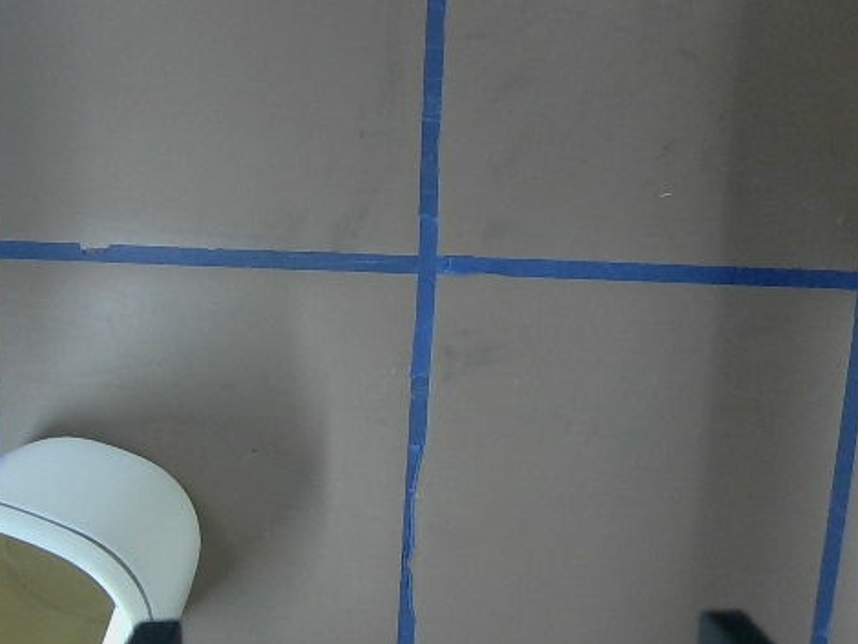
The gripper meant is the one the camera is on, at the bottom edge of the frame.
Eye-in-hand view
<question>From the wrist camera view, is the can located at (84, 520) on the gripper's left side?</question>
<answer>Yes.</answer>
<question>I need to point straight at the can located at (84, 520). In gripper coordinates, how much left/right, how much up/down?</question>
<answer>Left: 13.9 cm, then down: 4.5 cm.</answer>
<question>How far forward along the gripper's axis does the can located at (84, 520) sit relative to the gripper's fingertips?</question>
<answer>20.7 cm.</answer>
